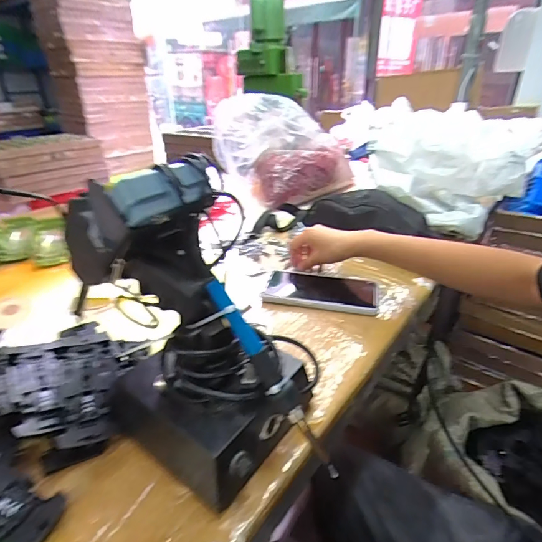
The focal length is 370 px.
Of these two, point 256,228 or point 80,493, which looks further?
point 256,228

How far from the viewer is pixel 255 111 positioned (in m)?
0.97

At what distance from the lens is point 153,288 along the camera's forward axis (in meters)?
0.31

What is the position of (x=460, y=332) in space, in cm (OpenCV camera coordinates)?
(58.3, 18.9, 113.6)

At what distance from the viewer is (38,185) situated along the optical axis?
219.0cm

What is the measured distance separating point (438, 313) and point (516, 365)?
24.1cm

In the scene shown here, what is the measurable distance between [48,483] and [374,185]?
0.75m

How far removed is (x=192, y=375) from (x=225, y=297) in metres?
0.07

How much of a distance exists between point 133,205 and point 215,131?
773 mm

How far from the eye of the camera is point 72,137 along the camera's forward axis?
2301 millimetres

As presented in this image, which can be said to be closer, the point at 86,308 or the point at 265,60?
the point at 86,308

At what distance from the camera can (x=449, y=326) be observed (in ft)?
3.81

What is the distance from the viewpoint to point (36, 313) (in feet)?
1.64

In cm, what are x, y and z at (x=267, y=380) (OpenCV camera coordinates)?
(-0.3, 8.7, 29.5)

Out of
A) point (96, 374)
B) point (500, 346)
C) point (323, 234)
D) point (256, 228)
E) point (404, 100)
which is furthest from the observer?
point (500, 346)

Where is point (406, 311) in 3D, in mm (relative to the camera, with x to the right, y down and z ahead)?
(186, 55, 506)

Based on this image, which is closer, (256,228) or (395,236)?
(395,236)

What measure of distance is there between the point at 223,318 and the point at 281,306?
0.23m

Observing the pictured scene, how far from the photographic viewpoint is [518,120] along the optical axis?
47.48 inches

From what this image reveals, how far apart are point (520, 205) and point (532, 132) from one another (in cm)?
39.7

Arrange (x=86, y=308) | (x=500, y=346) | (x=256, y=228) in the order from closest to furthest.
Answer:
1. (x=86, y=308)
2. (x=256, y=228)
3. (x=500, y=346)

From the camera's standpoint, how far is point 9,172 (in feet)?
6.74

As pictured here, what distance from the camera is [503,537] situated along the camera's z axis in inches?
17.72
